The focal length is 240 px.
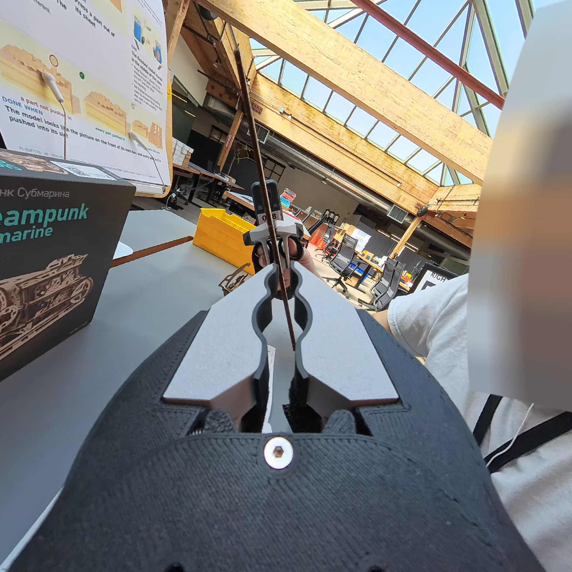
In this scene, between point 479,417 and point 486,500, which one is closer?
point 486,500

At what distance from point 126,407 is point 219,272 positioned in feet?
1.822

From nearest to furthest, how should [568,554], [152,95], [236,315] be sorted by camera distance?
[236,315] → [568,554] → [152,95]

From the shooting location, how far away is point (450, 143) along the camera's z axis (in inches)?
157.19

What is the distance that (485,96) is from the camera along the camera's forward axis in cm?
373.8

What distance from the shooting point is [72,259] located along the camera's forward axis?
0.196 metres

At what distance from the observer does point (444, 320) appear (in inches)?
16.07

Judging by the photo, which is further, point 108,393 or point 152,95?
point 152,95

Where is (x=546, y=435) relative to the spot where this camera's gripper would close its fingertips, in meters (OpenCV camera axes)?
(0.281, 0.175, 0.105)

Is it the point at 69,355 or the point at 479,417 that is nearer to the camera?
the point at 69,355

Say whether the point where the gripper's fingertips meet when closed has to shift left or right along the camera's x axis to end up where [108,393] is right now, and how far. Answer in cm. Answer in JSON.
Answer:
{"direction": "left", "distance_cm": 16.4}

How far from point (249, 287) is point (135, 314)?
11.53 inches

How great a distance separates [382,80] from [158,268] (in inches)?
192.54

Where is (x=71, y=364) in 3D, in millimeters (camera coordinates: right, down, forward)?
(-204, 75, 229)

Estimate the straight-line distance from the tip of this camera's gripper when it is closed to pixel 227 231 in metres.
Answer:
0.547

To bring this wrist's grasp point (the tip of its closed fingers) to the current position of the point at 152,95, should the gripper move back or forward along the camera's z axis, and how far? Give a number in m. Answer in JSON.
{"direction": "forward", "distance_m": 0.232}

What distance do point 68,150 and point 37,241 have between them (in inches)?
6.68

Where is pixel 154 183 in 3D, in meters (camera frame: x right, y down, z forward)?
(-0.229, -0.179, 0.419)

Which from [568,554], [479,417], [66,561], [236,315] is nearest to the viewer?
[66,561]

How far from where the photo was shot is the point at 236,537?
0.040m

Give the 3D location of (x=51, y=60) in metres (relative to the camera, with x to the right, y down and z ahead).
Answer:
(-0.229, -0.221, 0.234)

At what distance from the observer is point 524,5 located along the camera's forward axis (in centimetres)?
413.5

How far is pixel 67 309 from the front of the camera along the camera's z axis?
22.3 centimetres

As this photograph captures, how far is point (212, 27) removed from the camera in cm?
453.3

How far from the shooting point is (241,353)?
0.078 meters

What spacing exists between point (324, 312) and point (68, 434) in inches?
8.89

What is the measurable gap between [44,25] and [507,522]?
1.410ft
